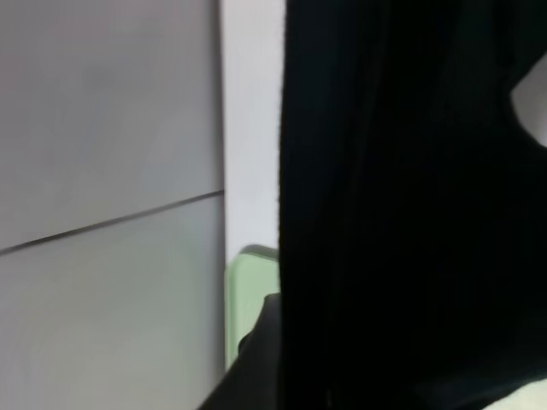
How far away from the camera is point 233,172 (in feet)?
1.830

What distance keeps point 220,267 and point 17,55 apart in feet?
1.066

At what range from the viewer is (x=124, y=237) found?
1.613 feet

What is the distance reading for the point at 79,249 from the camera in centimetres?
45.3

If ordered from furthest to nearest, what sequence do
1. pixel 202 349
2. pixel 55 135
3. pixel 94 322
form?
pixel 202 349
pixel 94 322
pixel 55 135

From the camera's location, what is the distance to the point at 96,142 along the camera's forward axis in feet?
1.432

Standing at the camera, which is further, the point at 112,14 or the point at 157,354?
the point at 157,354

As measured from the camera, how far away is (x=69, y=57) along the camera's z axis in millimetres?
397

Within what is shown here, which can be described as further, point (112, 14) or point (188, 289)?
point (188, 289)

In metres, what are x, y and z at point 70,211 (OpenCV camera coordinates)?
(-0.168, 0.008, 0.434)

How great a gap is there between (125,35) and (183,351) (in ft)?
1.166

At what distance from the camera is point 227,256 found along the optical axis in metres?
0.589

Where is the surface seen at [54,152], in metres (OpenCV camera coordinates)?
(-0.170, -0.039, 0.407)

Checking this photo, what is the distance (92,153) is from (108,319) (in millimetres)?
169

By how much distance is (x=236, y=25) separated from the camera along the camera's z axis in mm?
513

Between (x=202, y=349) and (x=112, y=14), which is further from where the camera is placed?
(x=202, y=349)

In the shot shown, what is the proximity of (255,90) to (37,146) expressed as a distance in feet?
0.702

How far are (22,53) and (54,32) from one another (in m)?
0.029

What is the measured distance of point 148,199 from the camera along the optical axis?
19.90 inches

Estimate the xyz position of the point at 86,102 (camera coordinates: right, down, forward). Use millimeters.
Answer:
(-149, -80, 420)

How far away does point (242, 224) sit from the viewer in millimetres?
569

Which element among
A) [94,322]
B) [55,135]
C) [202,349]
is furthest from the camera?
[202,349]

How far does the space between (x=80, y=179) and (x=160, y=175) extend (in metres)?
0.091
